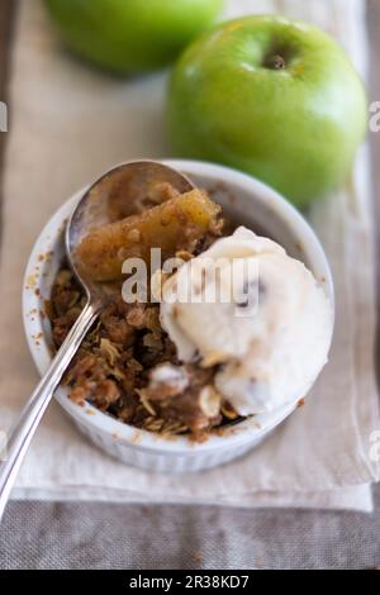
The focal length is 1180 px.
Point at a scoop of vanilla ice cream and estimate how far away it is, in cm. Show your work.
Pixel: (250, 320)
Opposite edges: (199, 256), (305, 393)
Span in the image = √((305 - 199)² + (393 - 256)²) = 173 px
True span ≈ 5.1 cm
Distance from the camera = focal length · true span / span in the image = 1180 · 5.1 / 173 = 34.8 cm
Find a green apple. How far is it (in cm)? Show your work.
Pixel: (269, 104)
Opposite edges: (175, 68), (360, 142)
Span in the image = √((360 - 175)² + (142 - 68)²) = 199 px
True span ≈ 7.0 cm
Distance from the camera = focal length · true span / span in the image = 1180 · 7.0 / 199 = 41.5 cm
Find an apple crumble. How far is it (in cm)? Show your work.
Pixel: (134, 329)
Opposite edges: (139, 205), (142, 428)
Span in the image = √((142 - 139)² + (428 - 205)²) = 223 px
True span ≈ 7.1 cm
Distance from the camera = focal length · true span / span in the image = 1180 · 7.1 / 223 = 37.6 cm
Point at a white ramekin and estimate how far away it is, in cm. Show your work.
Pixel: (145, 442)
Opposite edges: (96, 444), (259, 181)
Span in the image = √((259 - 96)² + (444 - 181)²) = 309 px
True span ≈ 10.3 cm
Distance from the camera = focal length · true span / span in the image = 1180 · 10.3 / 309 = 39.3 cm
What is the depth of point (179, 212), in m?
0.375
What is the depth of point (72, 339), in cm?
37.3
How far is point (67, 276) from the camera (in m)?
0.398
